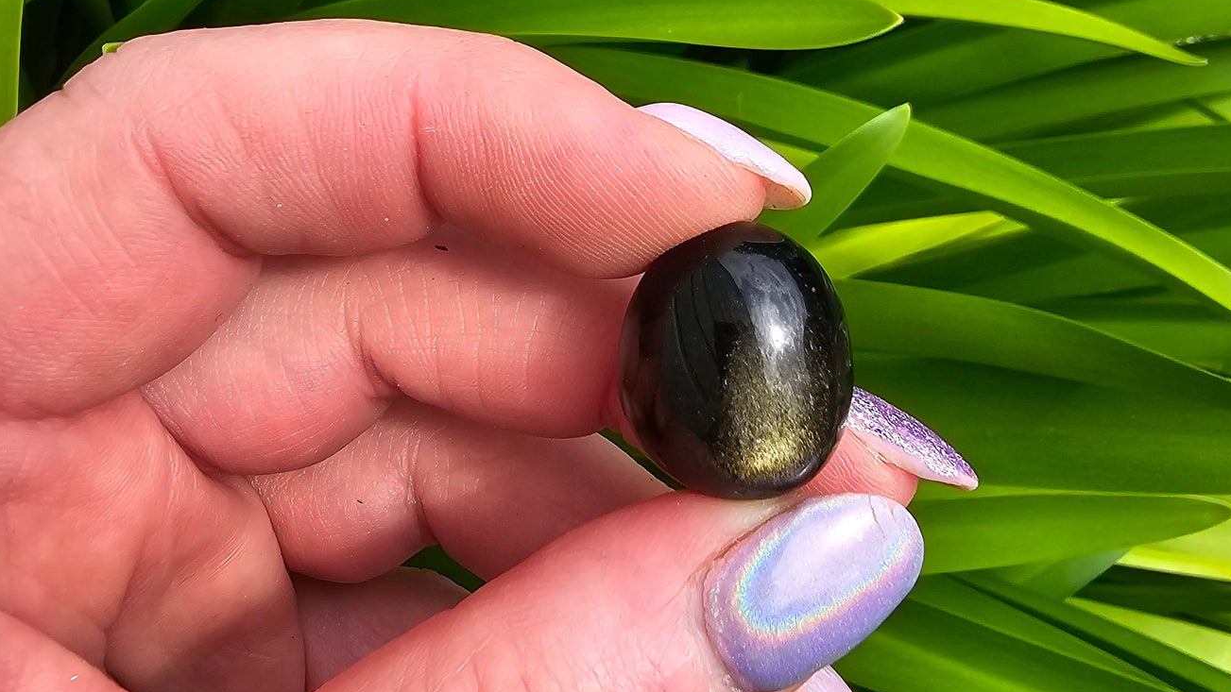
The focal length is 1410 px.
the polished black gemstone at pixel <736, 364> width, estimated: 2.0 cm
depth to the polished black gemstone at pixel <736, 364>: 12.2 cm
